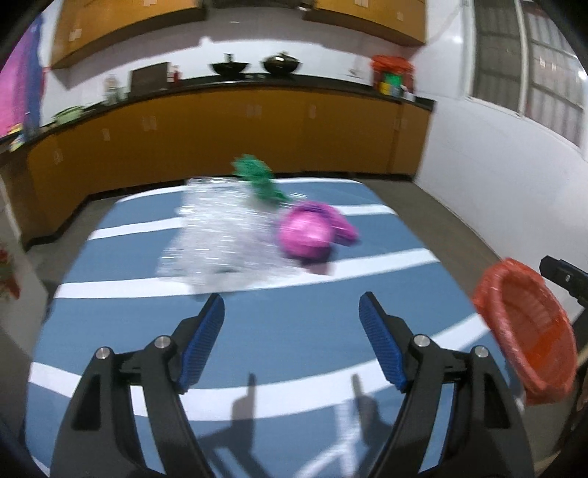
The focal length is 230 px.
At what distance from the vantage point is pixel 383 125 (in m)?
1.575

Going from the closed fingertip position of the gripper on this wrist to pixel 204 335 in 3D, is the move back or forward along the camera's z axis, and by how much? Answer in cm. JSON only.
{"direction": "back", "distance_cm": 4.8}

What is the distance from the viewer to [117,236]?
0.934 ft

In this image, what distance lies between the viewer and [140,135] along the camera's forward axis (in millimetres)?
1226

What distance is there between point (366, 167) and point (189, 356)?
197.0cm

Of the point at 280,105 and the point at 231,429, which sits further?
the point at 280,105

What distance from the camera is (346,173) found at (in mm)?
1866

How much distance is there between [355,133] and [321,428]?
1828mm

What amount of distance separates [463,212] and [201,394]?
1966 millimetres

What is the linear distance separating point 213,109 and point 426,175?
1.896 metres

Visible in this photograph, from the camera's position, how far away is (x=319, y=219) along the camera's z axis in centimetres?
25.8

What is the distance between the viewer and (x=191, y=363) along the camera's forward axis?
6.6 cm

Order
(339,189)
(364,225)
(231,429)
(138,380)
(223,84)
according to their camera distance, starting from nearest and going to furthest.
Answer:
(138,380), (231,429), (364,225), (339,189), (223,84)

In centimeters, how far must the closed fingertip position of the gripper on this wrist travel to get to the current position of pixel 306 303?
9.6

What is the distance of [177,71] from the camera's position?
135.5 centimetres

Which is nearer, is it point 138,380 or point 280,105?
point 138,380

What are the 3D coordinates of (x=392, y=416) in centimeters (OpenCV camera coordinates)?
(7.9, 14.0, 12.6)

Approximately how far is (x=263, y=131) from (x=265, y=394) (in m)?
1.601

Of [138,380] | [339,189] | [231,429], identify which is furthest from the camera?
[339,189]

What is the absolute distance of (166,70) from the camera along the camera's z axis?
4.355 ft

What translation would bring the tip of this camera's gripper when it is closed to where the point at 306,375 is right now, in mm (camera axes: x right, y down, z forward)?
(11, 75, 30)

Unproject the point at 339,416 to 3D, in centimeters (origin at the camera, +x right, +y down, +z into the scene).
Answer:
(3.5, 13.4, 13.0)

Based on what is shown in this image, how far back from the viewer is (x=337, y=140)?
5.260ft

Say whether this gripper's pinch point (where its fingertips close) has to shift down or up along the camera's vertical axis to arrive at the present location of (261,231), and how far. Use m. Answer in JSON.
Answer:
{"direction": "up", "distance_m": 0.045}

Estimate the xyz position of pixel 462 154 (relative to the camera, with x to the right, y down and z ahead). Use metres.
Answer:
(1.353, -0.685, 1.339)

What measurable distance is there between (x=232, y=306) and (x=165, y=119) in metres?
1.587

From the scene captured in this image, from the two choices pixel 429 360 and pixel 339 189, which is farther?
pixel 339 189
